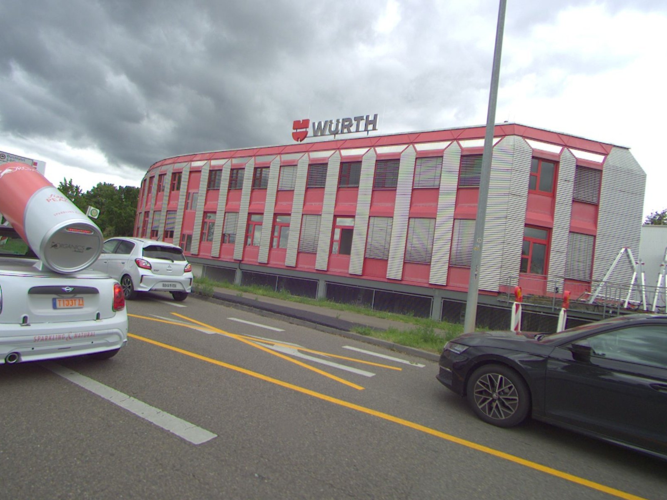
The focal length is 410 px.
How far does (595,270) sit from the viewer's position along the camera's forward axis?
59.2 ft

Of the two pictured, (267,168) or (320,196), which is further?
(267,168)

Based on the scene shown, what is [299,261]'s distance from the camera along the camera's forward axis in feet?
75.5

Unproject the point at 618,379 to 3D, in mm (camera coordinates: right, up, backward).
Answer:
(2659, -1169, -3907)

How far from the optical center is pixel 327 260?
21874 millimetres

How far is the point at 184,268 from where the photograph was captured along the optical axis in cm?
1019

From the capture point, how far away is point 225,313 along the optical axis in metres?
9.96

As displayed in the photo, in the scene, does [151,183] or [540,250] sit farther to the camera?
[151,183]

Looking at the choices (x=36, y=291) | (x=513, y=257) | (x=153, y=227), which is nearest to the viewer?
(x=36, y=291)

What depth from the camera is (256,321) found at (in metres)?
9.35

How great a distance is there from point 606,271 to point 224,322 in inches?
669

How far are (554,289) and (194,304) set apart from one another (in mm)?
14632

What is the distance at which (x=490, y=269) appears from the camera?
1736 centimetres

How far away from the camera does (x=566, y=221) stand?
701 inches

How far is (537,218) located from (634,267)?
12.7 feet

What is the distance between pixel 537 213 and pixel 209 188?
20168 millimetres

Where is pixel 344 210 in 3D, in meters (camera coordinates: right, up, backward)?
(0.54, 2.02, -21.72)

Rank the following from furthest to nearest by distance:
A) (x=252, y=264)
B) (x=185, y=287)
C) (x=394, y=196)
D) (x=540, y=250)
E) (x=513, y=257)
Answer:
(x=252, y=264), (x=540, y=250), (x=394, y=196), (x=513, y=257), (x=185, y=287)

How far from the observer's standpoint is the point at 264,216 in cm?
2473

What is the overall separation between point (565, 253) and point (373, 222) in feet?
28.0

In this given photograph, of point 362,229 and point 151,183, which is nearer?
point 362,229

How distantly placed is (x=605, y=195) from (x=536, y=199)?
324 centimetres

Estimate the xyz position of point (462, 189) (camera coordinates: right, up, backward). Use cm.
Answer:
(573, 258, -1852)
